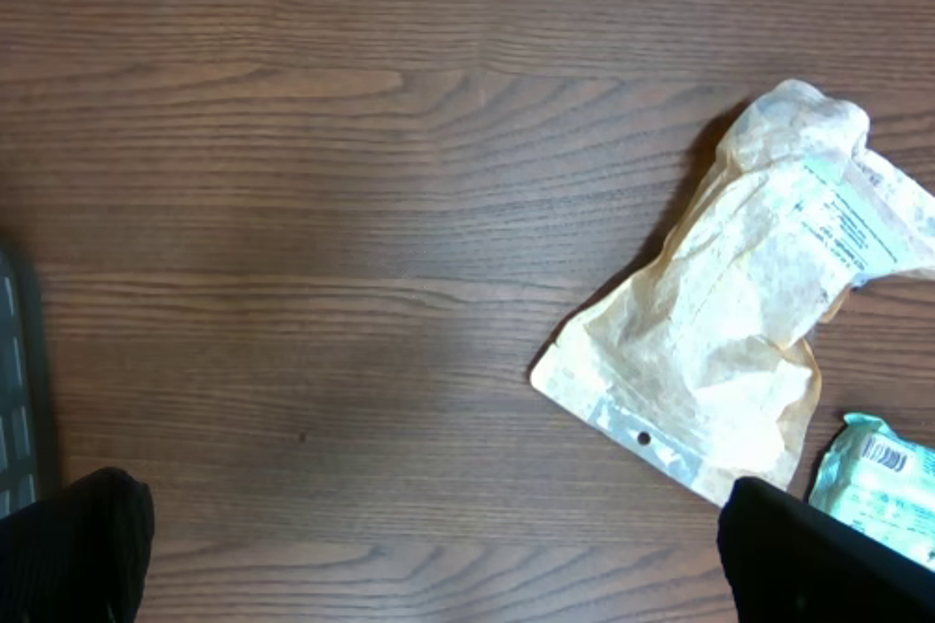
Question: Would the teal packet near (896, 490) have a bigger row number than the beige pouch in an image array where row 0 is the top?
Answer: yes

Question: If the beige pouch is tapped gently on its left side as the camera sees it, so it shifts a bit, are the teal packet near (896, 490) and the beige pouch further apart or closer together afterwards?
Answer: closer together

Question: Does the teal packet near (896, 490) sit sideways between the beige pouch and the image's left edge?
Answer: no

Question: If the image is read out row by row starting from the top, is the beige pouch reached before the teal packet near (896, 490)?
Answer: yes

